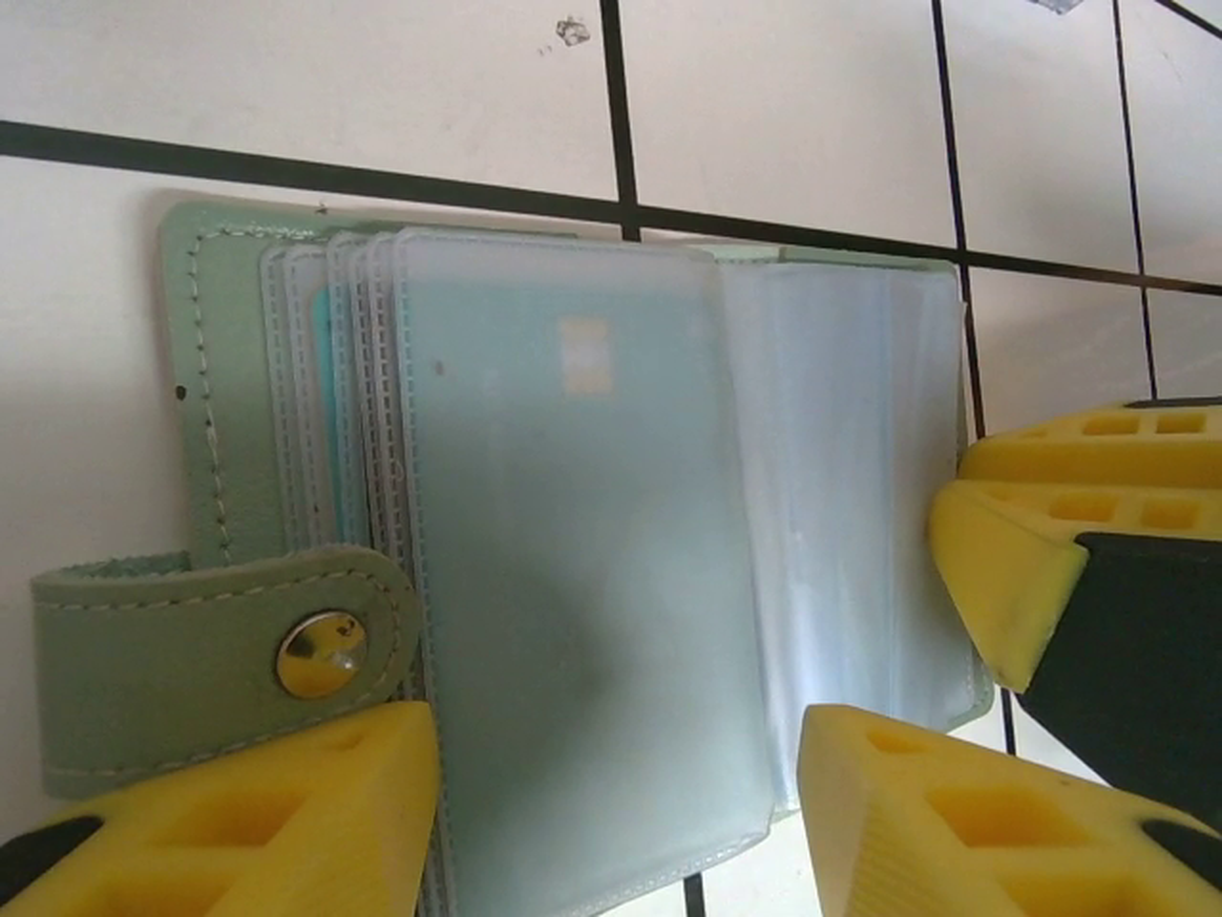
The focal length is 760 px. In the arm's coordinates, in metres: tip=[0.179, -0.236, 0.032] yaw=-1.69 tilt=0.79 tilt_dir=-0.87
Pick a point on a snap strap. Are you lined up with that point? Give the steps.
Snap strap: at (191, 660)
Going straight down, the gripper lands at: (551, 712)
Error right in the picture ≈ -0.047 m
Error up in the picture ≈ 0.013 m
Picture right, in the arm's axes = (cos(yaw), sin(yaw)) = (cos(-1.69), sin(-1.69)) = (-0.119, -0.993)
Picture up, in the arm's axes = (-sin(yaw), cos(yaw)) = (0.993, -0.119)
Move = error right × picture right + error up × picture up = -0.047 × (-0.119, -0.993) + 0.013 × (0.993, -0.119) = (0.019, 0.045) m
Goal = tip + move = (0.179, -0.236) + (0.019, 0.045) = (0.198, -0.191) m
Distance to move = √(0.019² + 0.045²) = 0.049 m
Lined up (within 0.02 m)? 0.049 ≥ 0.02, so no
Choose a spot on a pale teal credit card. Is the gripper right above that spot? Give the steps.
Pale teal credit card: at (554, 574)
Going straight down, the gripper lands at: (551, 712)
Error right in the picture ≈ 0.000 m
Error up in the picture ≈ 0.019 m
Picture right, in the arm's axes = (cos(yaw), sin(yaw)) = (cos(-1.69), sin(-1.69)) = (-0.119, -0.993)
Picture up, in the arm's axes = (-sin(yaw), cos(yaw)) = (0.993, -0.119)
Move = error right × picture right + error up × picture up = 0.000 × (-0.119, -0.993) + 0.019 × (0.993, -0.119) = (0.019, -0.002) m
Goal = tip + move = (0.179, -0.236) + (0.019, -0.002) = (0.198, -0.238) m
Distance to move = √(0.019² + (-0.002)²) = 0.019 m
Lined up (within 0.02 m)? 0.019 < 0.02, so yes
